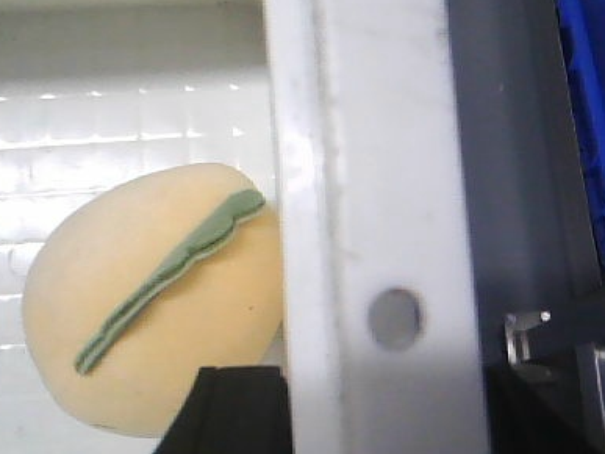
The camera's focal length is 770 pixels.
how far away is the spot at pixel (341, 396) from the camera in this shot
about 0.087 m
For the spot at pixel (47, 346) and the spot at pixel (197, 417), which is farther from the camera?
the spot at pixel (47, 346)
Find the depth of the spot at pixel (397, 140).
about 0.093 m
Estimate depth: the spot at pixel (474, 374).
about 0.086 m
